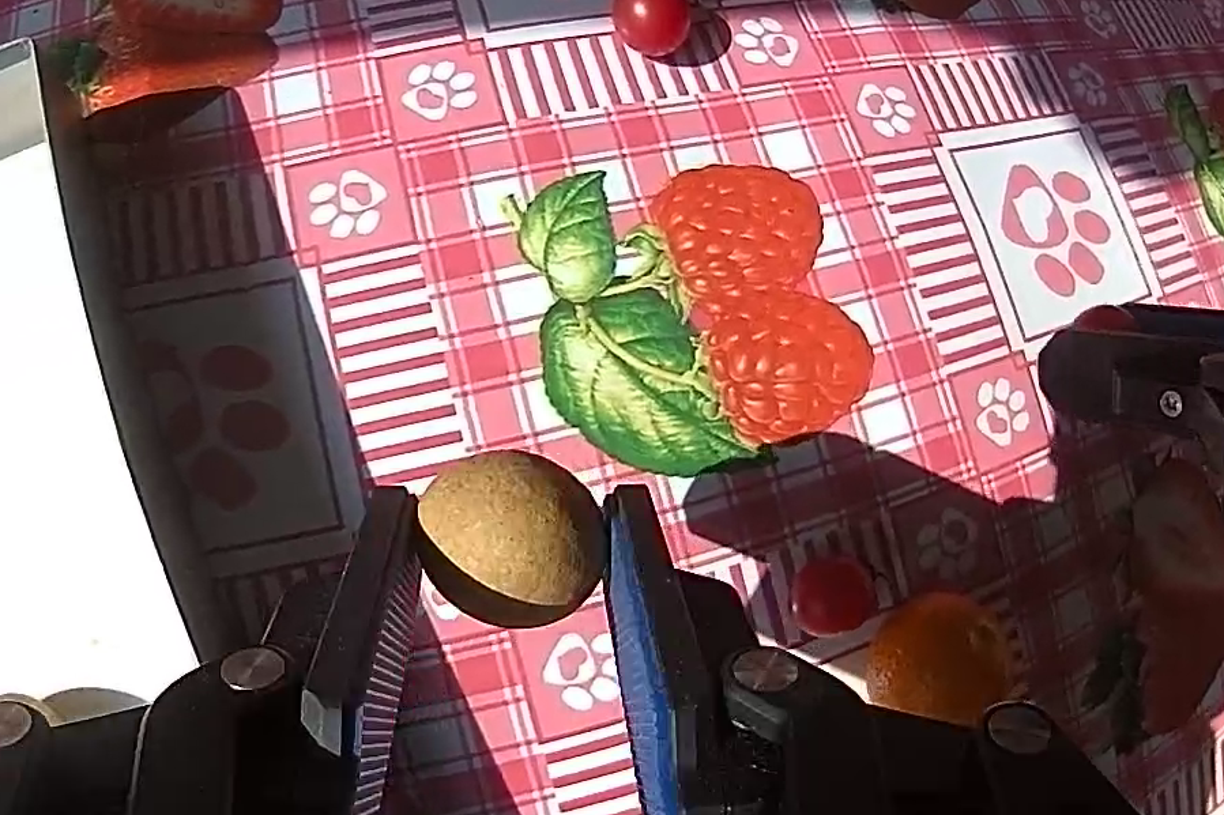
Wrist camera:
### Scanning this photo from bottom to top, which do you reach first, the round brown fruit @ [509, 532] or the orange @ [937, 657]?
The orange.

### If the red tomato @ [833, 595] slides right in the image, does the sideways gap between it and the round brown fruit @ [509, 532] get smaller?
No.

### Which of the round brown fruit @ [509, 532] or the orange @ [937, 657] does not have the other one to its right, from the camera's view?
The orange.

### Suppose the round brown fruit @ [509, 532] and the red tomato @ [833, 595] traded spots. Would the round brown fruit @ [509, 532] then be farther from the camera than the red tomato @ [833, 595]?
Yes.

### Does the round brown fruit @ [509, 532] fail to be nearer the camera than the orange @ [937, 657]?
No.

